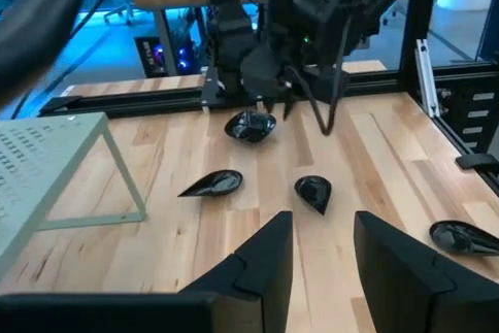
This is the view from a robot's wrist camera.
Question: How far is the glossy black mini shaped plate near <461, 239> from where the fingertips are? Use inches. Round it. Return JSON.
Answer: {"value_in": 13}

